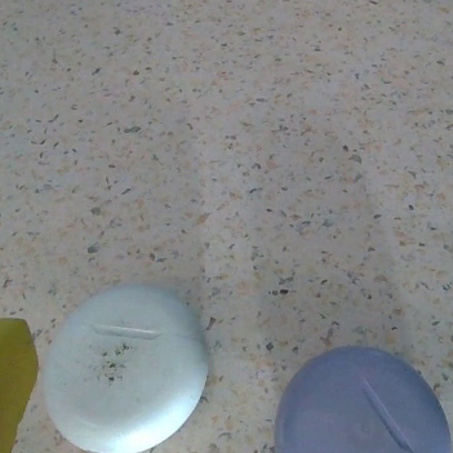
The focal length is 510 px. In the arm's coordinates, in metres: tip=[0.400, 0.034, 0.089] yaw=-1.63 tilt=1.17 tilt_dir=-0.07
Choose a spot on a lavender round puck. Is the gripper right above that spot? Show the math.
Lavender round puck: pixel (364, 412)
Where the gripper would land: (277, 424)
Offset right in the image ≈ 0.024 m
Offset up in the image ≈ 0.002 m
Image right, in the arm's axes = (cos(yaw), sin(yaw)) = (cos(-1.63), sin(-1.63)) = (-0.059, -0.998)
Image up, in the arm's axes = (-sin(yaw), cos(yaw)) = (0.998, -0.059)
Move = offset right · image right + offset up · image up = 0.024 · (-0.059, -0.998) + 0.002 · (0.998, -0.059) = (0.001, -0.024) m
Target = tip + move = (0.400, 0.034) + (0.001, -0.024) = (0.401, 0.010) m
Length of the move = √(0.001² + (-0.024)²) = 0.024 m
Lined up (within 0.02 m)? 0.024 ≥ 0.02, so no
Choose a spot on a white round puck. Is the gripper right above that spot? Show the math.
White round puck: pixel (125, 383)
Where the gripper would land: (277, 424)
Offset right in the image ≈ -0.043 m
Offset up in the image ≈ 0.010 m
Image right, in the arm's axes = (cos(yaw), sin(yaw)) = (cos(-1.63), sin(-1.63)) = (-0.059, -0.998)
Image up, in the arm's axes = (-sin(yaw), cos(yaw)) = (0.998, -0.059)
Move = offset right · image right + offset up · image up = -0.043 · (-0.059, -0.998) + 0.010 · (0.998, -0.059) = (0.013, 0.042) m
Target = tip + move = (0.400, 0.034) + (0.013, 0.042) = (0.413, 0.076) m
Length of the move = √(0.013² + 0.042²) = 0.044 m
Lined up (within 0.02 m)? 0.044 ≥ 0.02, so no
